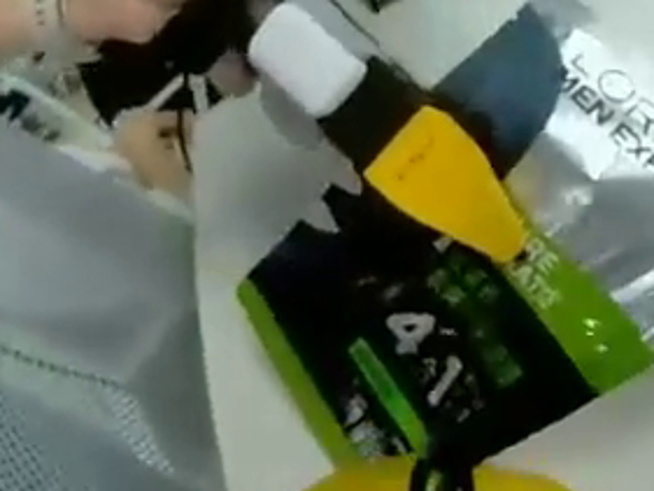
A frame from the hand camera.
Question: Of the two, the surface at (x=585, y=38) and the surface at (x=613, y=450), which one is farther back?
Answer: the surface at (x=585, y=38)

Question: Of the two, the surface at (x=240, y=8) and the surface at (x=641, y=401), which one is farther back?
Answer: the surface at (x=240, y=8)

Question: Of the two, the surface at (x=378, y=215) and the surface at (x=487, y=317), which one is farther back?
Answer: the surface at (x=378, y=215)

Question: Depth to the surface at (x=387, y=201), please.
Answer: 15.5 cm

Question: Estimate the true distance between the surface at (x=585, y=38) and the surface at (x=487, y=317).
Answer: 9.4 cm

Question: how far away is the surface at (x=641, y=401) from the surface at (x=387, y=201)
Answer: 9.8 cm

